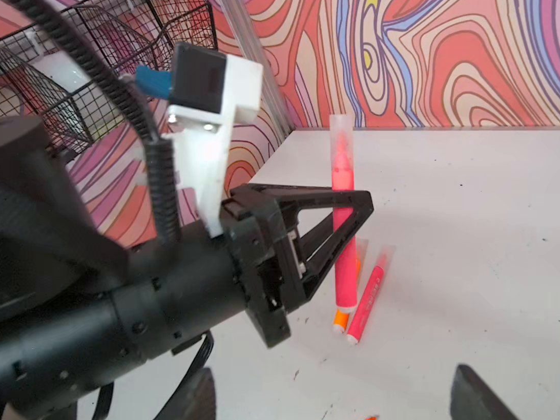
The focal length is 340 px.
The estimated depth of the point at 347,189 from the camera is 23.9 centimetres.
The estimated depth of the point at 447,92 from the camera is 59.9 centimetres.
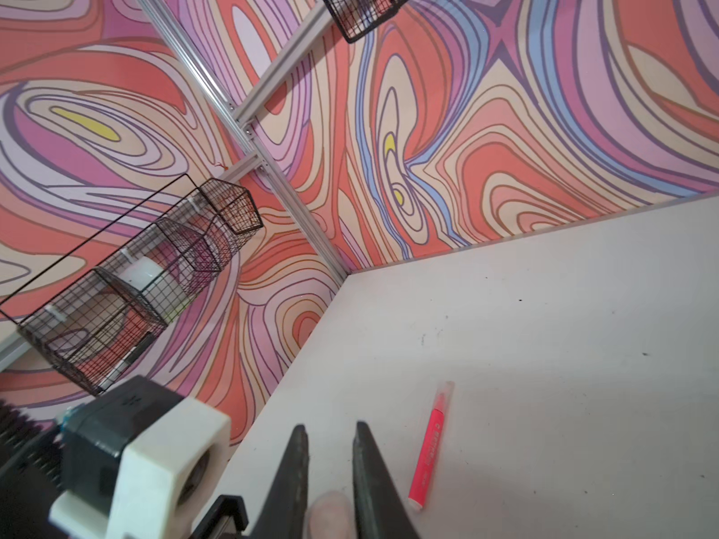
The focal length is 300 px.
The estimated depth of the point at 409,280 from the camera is 64.8 centimetres.
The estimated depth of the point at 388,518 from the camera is 6.1 centimetres.
